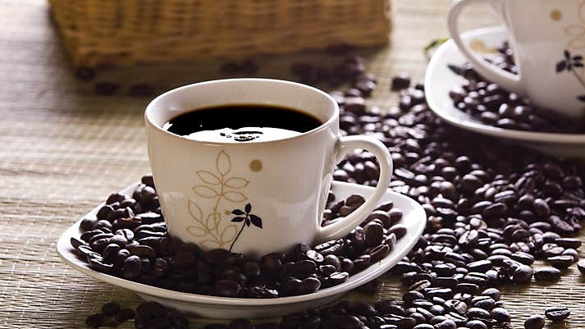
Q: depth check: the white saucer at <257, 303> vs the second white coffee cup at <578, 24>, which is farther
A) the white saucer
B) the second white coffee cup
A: B) the second white coffee cup
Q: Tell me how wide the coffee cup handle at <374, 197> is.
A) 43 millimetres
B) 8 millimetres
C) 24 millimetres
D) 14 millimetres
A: C) 24 millimetres
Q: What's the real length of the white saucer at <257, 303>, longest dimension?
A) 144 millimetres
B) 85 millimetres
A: A) 144 millimetres
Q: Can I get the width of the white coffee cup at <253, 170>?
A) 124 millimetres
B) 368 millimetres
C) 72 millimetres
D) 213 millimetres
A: C) 72 millimetres
